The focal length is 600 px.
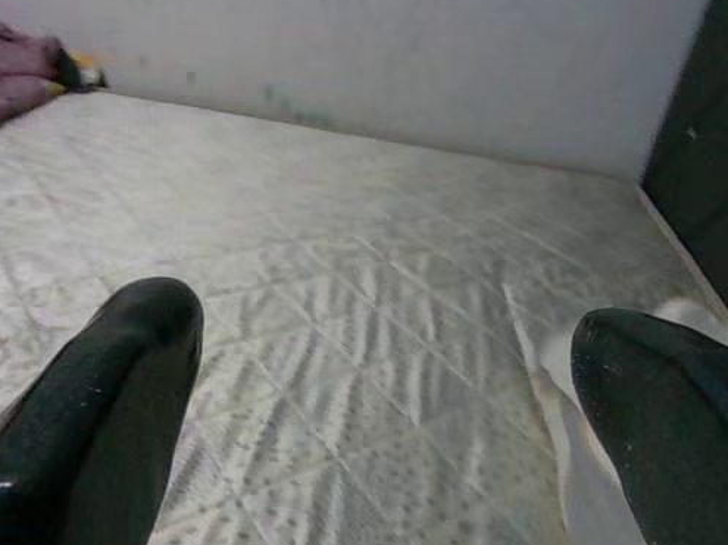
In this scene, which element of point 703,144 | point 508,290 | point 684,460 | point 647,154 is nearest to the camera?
point 684,460

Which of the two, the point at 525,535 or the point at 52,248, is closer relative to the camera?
the point at 525,535

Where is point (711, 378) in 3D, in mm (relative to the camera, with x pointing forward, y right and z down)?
(71, 41, 13)

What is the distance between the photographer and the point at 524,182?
1.19 meters

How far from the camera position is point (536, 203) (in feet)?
3.63

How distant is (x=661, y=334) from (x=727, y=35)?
1.15m

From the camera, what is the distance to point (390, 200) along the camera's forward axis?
1.04 m

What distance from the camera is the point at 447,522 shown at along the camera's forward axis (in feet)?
1.64

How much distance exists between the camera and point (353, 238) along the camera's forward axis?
0.91 meters

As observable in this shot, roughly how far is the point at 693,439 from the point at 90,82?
149.8 centimetres

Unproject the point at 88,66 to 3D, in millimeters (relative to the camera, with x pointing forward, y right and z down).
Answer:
(1346, -621, -465)

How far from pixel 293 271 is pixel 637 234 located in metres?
0.62

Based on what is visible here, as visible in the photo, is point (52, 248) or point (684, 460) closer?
point (684, 460)

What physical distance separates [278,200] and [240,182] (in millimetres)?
91

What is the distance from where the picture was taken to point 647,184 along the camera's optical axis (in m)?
1.22

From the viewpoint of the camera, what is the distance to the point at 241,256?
821mm

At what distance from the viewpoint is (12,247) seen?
77.1 centimetres
